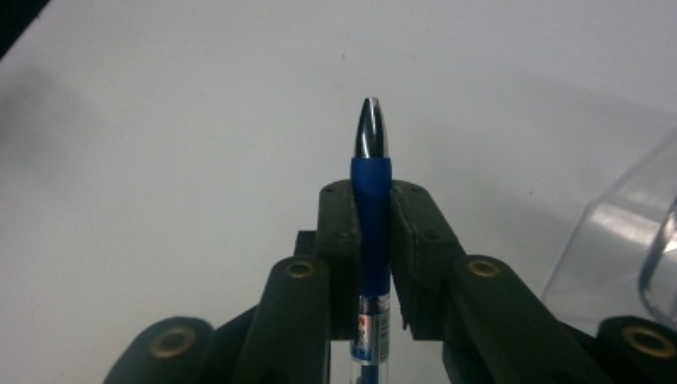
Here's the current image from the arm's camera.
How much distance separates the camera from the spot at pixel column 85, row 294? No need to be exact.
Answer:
about 24 cm
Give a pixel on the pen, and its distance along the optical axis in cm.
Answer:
column 370, row 182, 10 cm
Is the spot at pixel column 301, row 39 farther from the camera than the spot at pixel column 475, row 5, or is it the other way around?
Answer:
the spot at pixel column 301, row 39
